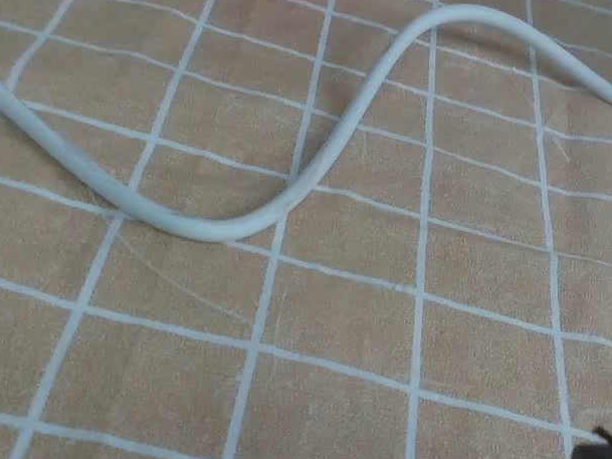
(1) At what distance from the camera does the surface at column 476, row 336 appear?
Options: 28.4 centimetres | 53.7 centimetres
Solution: 28.4 centimetres
(2) I'm trying to figure out if the surface at column 23, row 330 or the surface at column 586, row 312 is closer to the camera. Which?
Options: the surface at column 23, row 330 | the surface at column 586, row 312
Solution: the surface at column 23, row 330
(3) Does the surface at column 414, row 45 fall at a range of less than 20 centimetres from the camera?
Options: No | Yes
Solution: No
(4) What's the distance to the surface at column 302, row 74 from the camera position?
Options: 35.8 centimetres | 17.8 centimetres
Solution: 35.8 centimetres
(5) does the camera sit more than 34 centimetres from the surface at column 11, row 323
Options: Yes | No
Solution: No
(6) Along the viewing direction, how far away is the surface at column 74, row 288?
Options: 25.0 centimetres | 14.4 centimetres
Solution: 25.0 centimetres
